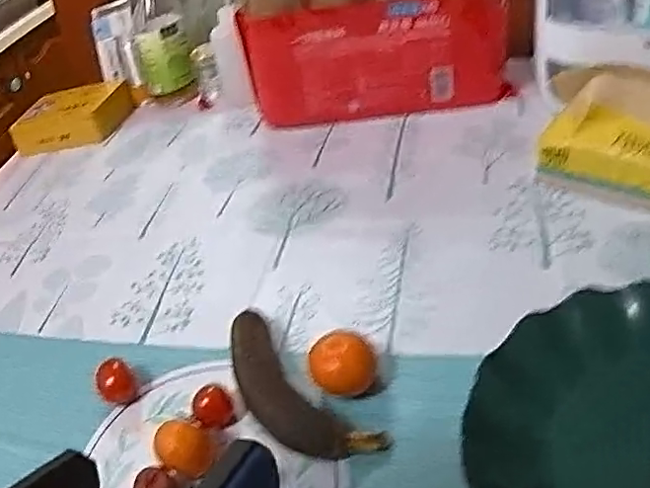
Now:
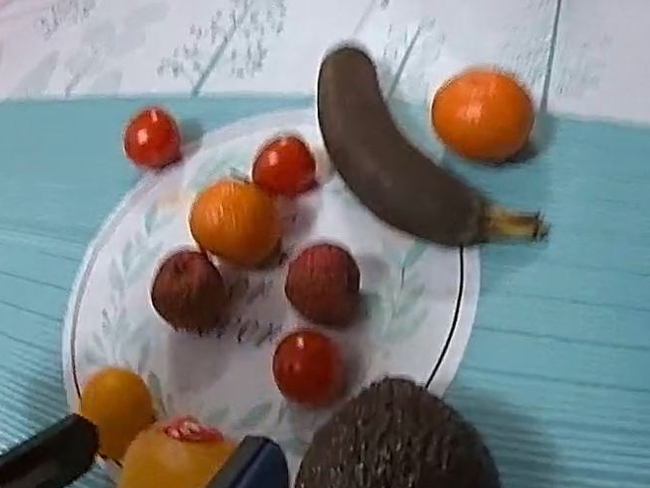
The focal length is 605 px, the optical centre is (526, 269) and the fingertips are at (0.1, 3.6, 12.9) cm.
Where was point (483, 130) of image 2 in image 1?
[341, 378]
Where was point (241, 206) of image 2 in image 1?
[187, 438]
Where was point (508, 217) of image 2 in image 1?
[363, 438]
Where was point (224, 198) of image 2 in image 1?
[175, 432]
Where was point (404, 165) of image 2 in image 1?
[292, 406]
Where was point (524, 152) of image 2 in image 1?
[374, 388]
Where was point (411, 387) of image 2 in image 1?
out of view
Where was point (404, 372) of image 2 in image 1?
out of view
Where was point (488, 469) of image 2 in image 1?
out of view
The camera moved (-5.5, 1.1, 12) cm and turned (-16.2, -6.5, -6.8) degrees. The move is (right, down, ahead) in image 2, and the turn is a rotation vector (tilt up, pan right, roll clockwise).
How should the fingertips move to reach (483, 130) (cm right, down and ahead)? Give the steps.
In image 1: (341, 378)
Lens distortion: too large to triangulate
Depth by eye ≈ 25.3 cm
Right of the camera ≈ -1.8 cm
Down from the camera ≈ -6.0 cm
Offset = (right, down, depth) - fingertips = (-1.8, -6.0, 25.3) - (0.1, 3.6, 12.9) = (-1.9, -9.6, 12.4) cm
Between the fingers? no
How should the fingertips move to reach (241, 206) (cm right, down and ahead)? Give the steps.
In image 1: (187, 438)
Lens distortion: too large to triangulate
Depth by eye ≈ 22.3 cm
Right of the camera ≈ -11.5 cm
Down from the camera ≈ -2.5 cm
Offset = (right, down, depth) - fingertips = (-11.5, -2.5, 22.3) - (0.1, 3.6, 12.9) = (-11.6, -6.1, 9.4) cm
Between the fingers? no
